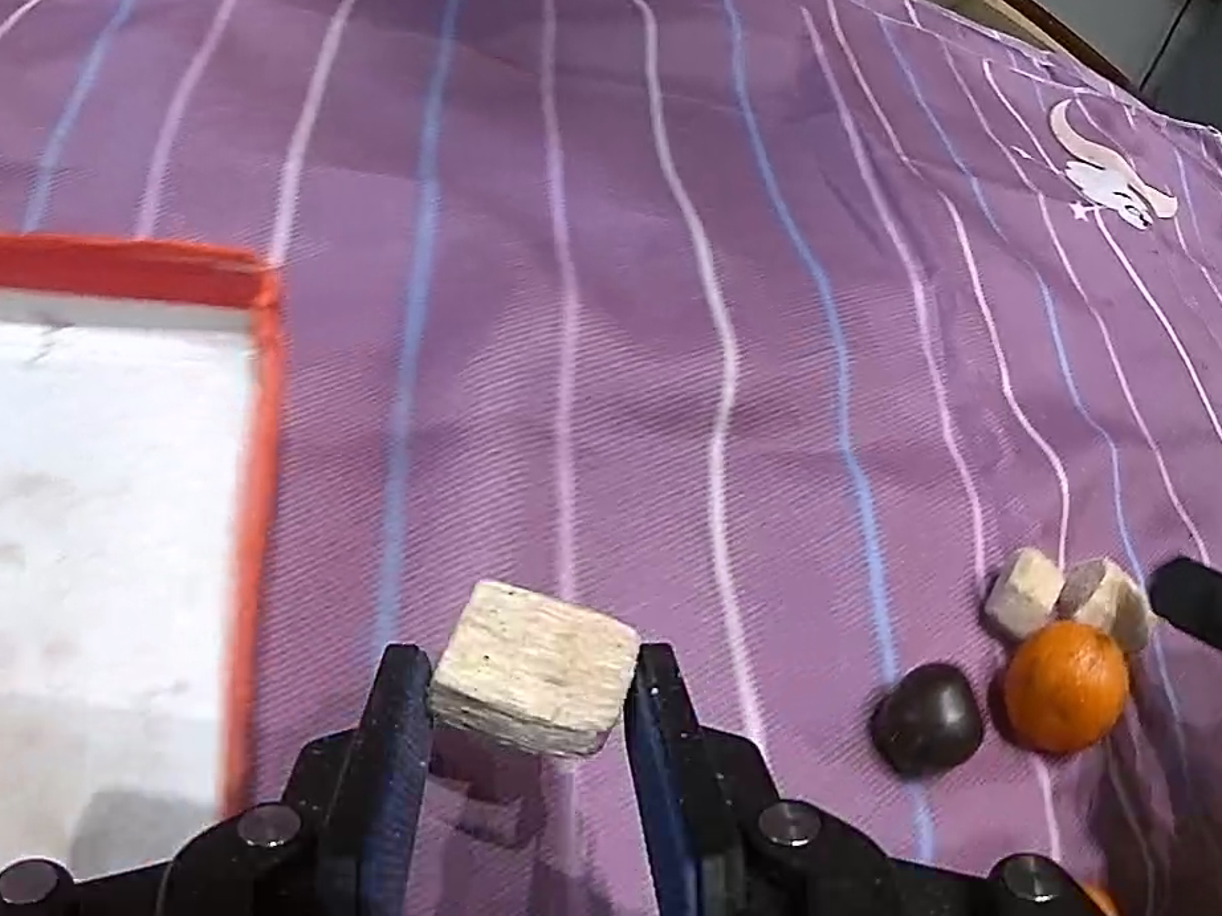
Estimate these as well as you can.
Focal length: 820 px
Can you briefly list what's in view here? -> Pale blocks, an orange fruit, a dark round object, a tray, a striped cloth and a gripper
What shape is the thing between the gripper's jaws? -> It is a roughly box-shaped block with slightly rounded corners.
From this vantage point, how far off is the pale cream chunk at (536, 667)? In millimetres, please. -> 109
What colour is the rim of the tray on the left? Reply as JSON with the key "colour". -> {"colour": "red"}
Jaw opening for the pale cream chunk at (536, 667)? In millimetres, please. -> 26
Estimate the camera's range to the plum at (927, 721). In millimetres, please. -> 168
